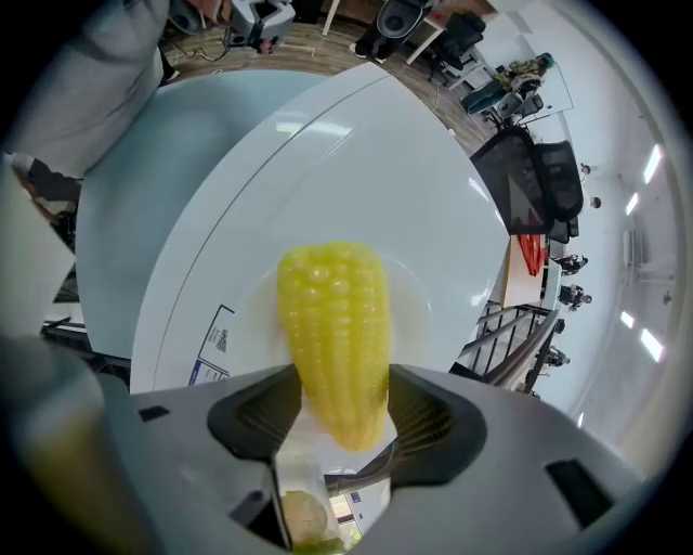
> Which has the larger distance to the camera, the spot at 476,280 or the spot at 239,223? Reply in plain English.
My answer is the spot at 476,280.
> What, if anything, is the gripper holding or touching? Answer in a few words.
A yellow corn cob
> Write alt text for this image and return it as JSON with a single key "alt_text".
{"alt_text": "Fisheye view of a gripper with a yellow corn cob between its jaws over a white table in a busy indoor workspace"}
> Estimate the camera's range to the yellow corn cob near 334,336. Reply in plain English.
Around 3.1 in.
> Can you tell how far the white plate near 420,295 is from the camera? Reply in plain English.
It's about 6.0 in away.
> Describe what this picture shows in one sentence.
A wide-angle view from a gripper shows its dark-tipped jaws around a yellow corn cob above a white table, with office chairs, people and ceiling lights in the room behind.
